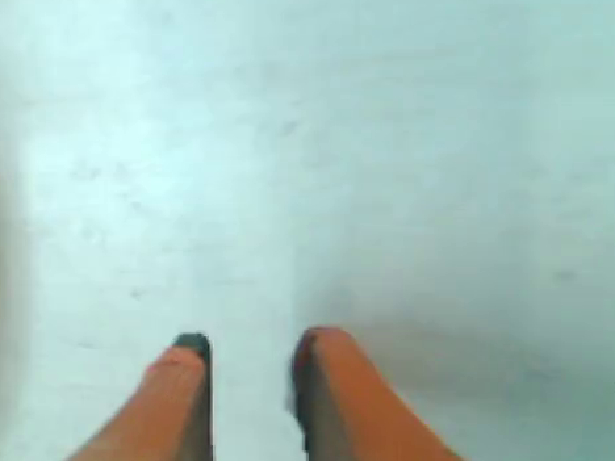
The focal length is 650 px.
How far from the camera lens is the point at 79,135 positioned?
155mm

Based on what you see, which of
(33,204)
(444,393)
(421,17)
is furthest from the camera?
(33,204)

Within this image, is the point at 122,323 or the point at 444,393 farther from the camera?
the point at 122,323

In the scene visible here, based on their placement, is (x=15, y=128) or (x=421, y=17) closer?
(x=421, y=17)

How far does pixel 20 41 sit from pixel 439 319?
0.118 m

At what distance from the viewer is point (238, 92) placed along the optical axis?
137 millimetres

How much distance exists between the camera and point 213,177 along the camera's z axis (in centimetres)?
14.6

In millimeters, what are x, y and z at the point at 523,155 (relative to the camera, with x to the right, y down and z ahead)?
(39, -14, 122)

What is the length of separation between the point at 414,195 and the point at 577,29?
4.1 cm

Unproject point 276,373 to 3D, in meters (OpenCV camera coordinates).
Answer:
(-0.007, 0.034, 0.155)

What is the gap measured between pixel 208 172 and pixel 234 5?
37mm

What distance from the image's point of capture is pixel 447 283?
0.134 meters

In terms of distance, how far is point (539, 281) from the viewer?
12.8 cm

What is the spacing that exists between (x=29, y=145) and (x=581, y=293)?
0.431 ft

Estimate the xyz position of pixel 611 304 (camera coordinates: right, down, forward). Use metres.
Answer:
(0.056, 0.013, 0.125)

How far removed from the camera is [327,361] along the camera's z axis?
0.104 m

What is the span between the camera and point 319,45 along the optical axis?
0.421 feet

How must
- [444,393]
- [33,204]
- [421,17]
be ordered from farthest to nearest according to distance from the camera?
[33,204], [444,393], [421,17]

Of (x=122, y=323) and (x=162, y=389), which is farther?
(x=122, y=323)

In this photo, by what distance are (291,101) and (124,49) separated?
0.042m

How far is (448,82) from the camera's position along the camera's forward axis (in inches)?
4.81

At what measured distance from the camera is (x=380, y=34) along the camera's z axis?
0.405 feet

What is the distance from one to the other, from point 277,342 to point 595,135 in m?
0.079
